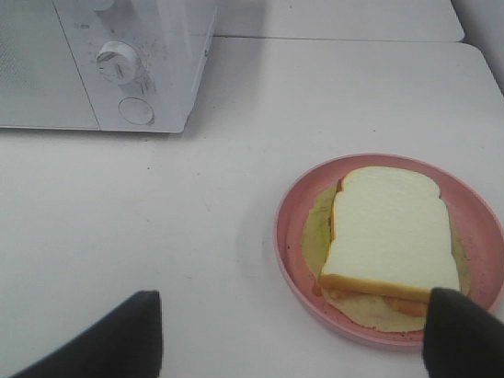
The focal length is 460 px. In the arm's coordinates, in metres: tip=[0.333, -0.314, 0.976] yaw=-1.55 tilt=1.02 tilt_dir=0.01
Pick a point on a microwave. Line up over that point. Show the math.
Microwave: pixel (88, 64)
Where the gripper would land: below the image
Offset right in the image ≈ -0.192 m
Offset up in the image ≈ 0.336 m
Image right, in the arm's axes = (cos(yaw), sin(yaw)) = (cos(-1.55), sin(-1.55)) = (0.021, -1.000)
Image up, in the arm's axes = (-sin(yaw), cos(yaw)) = (1.000, 0.021)
Move = offset right × image right + offset up × image up = -0.192 × (0.021, -1.000) + 0.336 × (1.000, 0.021) = (0.332, 0.199) m
Target = tip + move = (0.333, -0.314) + (0.332, 0.199) = (0.665, -0.115) m
Distance to move = √(0.332² + 0.199²) = 0.387 m
Already lined up (within 0.02 m)? 0.387 ≥ 0.02, so no
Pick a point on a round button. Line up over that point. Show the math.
Round button: pixel (135, 110)
Where the gripper would land: below the image
Offset right in the image ≈ -0.159 m
Offset up in the image ≈ 0.332 m
Image right, in the arm's axes = (cos(yaw), sin(yaw)) = (cos(-1.55), sin(-1.55)) = (0.021, -1.000)
Image up, in the arm's axes = (-sin(yaw), cos(yaw)) = (1.000, 0.021)
Move = offset right × image right + offset up × image up = -0.159 × (0.021, -1.000) + 0.332 × (1.000, 0.021) = (0.329, 0.166) m
Target = tip + move = (0.333, -0.314) + (0.329, 0.166) = (0.662, -0.148) m
Distance to move = √(0.329² + 0.166²) = 0.369 m
Already lined up (within 0.02 m)? 0.369 ≥ 0.02, so no
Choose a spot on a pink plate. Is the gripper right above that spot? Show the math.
Pink plate: pixel (476, 224)
Where the gripper would land: below the image
Offset right in the image ≈ 0.181 m
Offset up in the image ≈ 0.194 m
Image right, in the arm's axes = (cos(yaw), sin(yaw)) = (cos(-1.55), sin(-1.55)) = (0.021, -1.000)
Image up, in the arm's axes = (-sin(yaw), cos(yaw)) = (1.000, 0.021)
Move = offset right × image right + offset up × image up = 0.181 × (0.021, -1.000) + 0.194 × (1.000, 0.021) = (0.198, -0.177) m
Target = tip + move = (0.333, -0.314) + (0.198, -0.177) = (0.531, -0.491) m
Distance to move = √(0.198² + (-0.177)²) = 0.266 m
Lined up (within 0.02 m)? 0.266 ≥ 0.02, so no
